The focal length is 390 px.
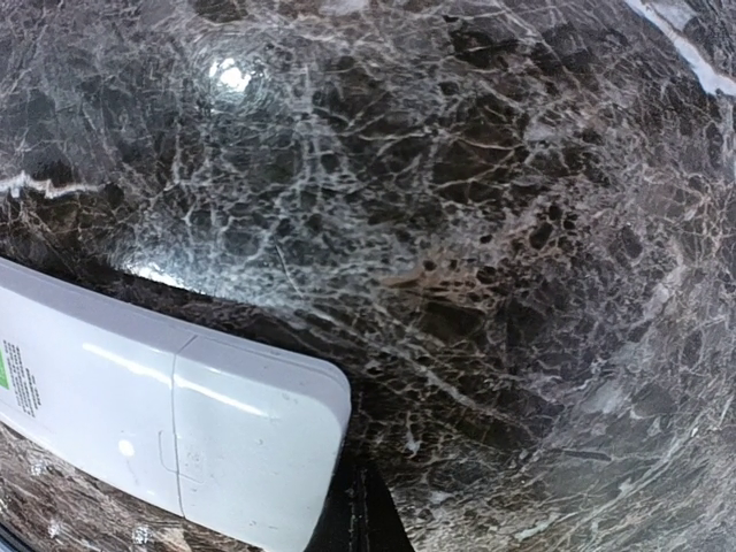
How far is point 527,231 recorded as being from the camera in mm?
74

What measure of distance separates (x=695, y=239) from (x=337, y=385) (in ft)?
0.296

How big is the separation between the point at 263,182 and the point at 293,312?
0.093ft

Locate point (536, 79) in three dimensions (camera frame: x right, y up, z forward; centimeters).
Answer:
(3.6, 3.9, 6.6)

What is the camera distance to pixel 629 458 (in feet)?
0.286

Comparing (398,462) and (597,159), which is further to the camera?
(398,462)

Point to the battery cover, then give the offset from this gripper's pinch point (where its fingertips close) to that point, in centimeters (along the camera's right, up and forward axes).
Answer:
(253, 443), offset (-2.2, 1.8, -1.9)

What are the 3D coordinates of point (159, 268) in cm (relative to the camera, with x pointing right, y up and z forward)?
(-4.6, 0.2, 8.5)

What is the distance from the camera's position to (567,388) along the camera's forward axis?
83 mm

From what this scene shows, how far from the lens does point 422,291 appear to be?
80 mm

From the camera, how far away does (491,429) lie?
88 mm

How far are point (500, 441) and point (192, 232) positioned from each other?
3.48 inches

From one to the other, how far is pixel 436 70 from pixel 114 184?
0.076 metres

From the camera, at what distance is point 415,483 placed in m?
0.094

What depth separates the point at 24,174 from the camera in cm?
8.2

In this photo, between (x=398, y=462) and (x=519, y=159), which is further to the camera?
(x=398, y=462)

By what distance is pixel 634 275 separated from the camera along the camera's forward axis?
0.074 metres
